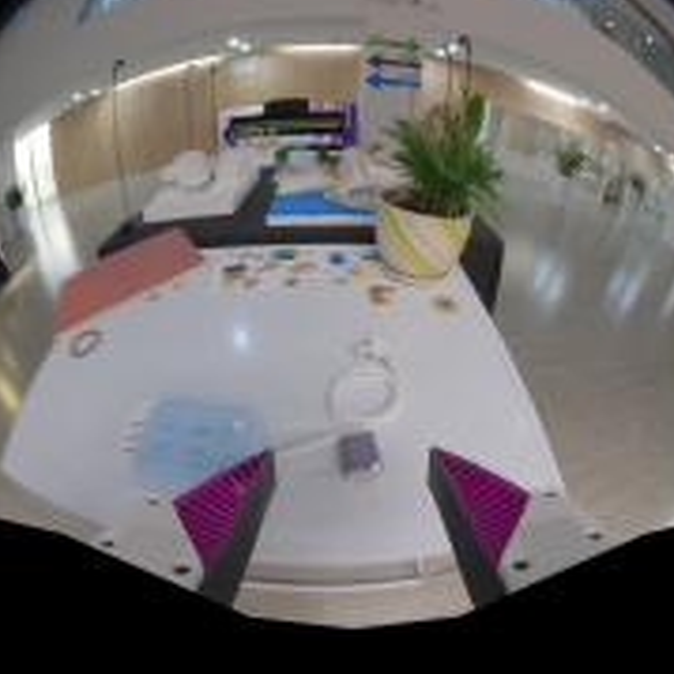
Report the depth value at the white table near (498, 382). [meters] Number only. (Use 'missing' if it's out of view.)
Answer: 0.432
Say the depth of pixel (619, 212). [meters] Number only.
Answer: 4.779
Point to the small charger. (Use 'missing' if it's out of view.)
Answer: (359, 453)
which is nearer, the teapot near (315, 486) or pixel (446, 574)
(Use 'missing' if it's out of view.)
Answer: missing
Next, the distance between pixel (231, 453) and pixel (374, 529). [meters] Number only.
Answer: 0.164
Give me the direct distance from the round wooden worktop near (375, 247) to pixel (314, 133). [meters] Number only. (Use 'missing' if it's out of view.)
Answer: missing
